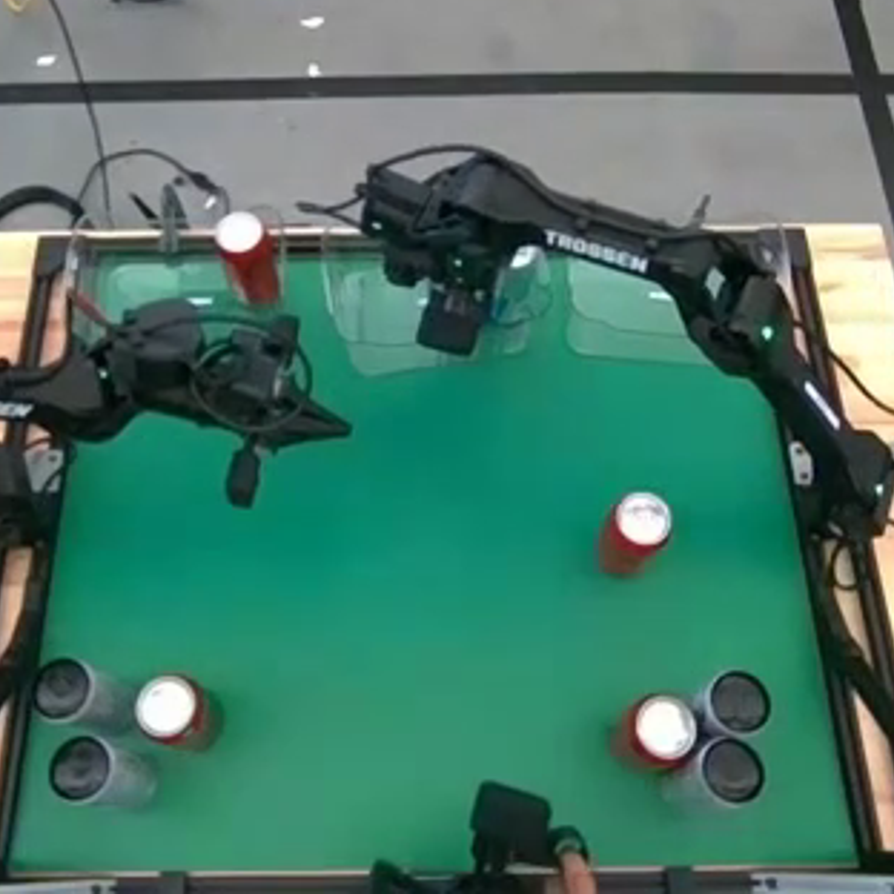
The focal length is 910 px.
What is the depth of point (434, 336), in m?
0.949
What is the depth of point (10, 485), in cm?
89.5
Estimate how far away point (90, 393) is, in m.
0.824
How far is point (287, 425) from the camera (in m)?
0.860
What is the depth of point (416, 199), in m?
0.843
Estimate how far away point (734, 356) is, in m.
0.779
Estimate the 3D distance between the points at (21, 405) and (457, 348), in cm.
42.0
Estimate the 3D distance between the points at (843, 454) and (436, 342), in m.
0.414
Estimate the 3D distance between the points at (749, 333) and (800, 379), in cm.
10.6
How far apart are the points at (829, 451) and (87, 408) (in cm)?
70.1
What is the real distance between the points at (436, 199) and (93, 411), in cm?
36.4
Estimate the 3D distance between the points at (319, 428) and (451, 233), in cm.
22.8
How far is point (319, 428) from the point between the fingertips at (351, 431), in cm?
3.3
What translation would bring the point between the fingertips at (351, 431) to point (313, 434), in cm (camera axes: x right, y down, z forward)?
-3.5, 0.2, -1.2
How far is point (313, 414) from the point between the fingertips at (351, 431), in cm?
4.0
